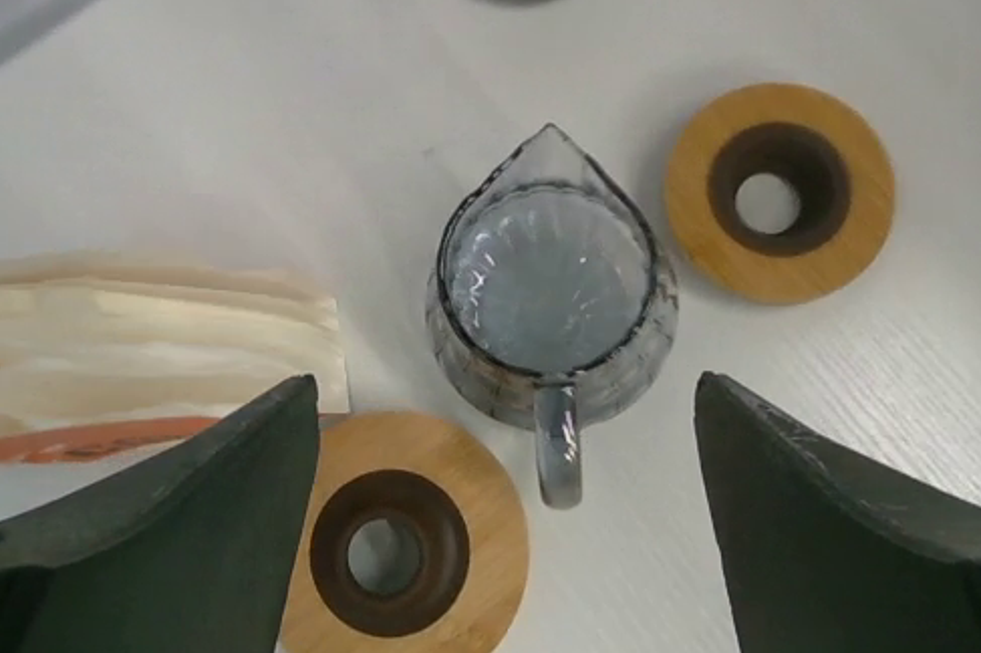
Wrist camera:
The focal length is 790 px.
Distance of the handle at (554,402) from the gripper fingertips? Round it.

roughly 0.13 meters

